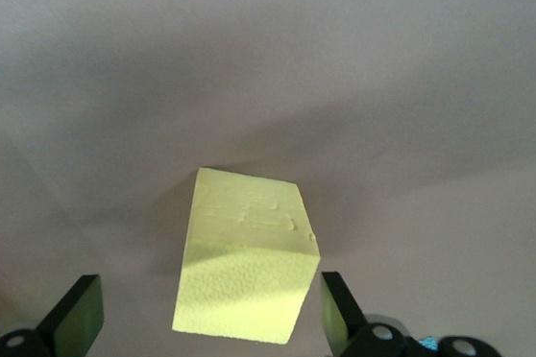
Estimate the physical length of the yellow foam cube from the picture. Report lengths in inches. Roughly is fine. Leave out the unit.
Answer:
3
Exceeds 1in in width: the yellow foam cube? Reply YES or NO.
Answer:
YES.
